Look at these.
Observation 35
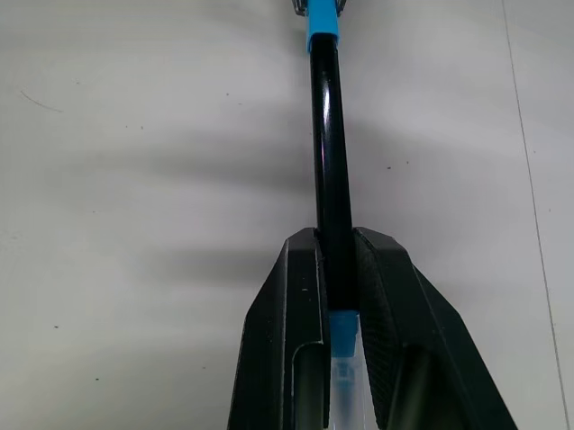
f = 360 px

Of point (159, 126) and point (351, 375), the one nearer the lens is point (351, 375).
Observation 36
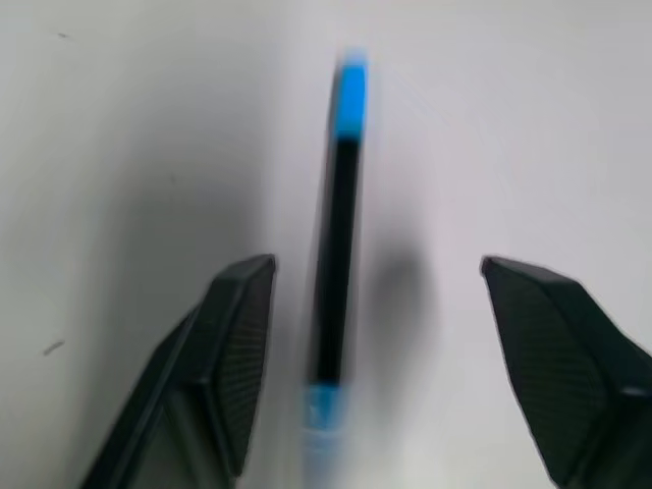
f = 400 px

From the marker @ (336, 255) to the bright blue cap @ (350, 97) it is 6 cm.
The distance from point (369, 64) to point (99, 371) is 14 cm.
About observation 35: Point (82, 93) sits 12 cm from the camera.
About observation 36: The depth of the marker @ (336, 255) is 13 cm.
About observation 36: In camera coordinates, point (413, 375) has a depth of 12 cm.
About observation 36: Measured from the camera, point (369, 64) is 16 cm away.
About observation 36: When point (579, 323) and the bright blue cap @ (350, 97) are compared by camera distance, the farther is the bright blue cap @ (350, 97).
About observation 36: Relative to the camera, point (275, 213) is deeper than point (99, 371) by 2 cm.
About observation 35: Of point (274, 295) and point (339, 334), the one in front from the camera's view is point (274, 295).
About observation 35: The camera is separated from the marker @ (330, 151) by 10 cm.
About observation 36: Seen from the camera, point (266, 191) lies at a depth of 14 cm.
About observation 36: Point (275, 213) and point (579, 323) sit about 9 cm from each other.
